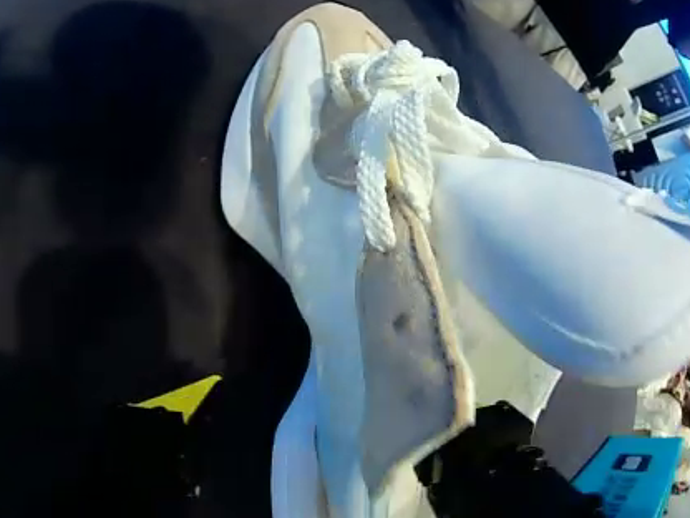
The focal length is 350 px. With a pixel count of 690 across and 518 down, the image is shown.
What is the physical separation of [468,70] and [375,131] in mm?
301

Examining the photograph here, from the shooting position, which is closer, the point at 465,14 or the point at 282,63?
the point at 282,63

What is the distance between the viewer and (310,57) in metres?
0.104

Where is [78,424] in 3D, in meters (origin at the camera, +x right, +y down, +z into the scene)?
(-0.111, 0.073, 0.105)

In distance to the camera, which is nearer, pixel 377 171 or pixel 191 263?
pixel 377 171

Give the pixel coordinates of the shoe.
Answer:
(451,258)

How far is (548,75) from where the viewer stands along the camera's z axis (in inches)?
18.39

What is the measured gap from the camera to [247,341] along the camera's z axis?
0.153 m

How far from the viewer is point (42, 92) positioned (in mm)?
111

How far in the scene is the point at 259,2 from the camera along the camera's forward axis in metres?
0.187

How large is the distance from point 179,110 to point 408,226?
0.142 metres

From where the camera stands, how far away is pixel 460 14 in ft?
1.111

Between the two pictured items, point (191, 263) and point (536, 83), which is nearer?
point (191, 263)

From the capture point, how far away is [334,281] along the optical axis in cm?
9.2

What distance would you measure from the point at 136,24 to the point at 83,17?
36 mm

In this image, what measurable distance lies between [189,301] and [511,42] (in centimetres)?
54.0

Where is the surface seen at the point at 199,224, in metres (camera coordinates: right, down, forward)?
(-0.066, -0.015, 0.149)

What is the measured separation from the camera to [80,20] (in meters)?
0.122
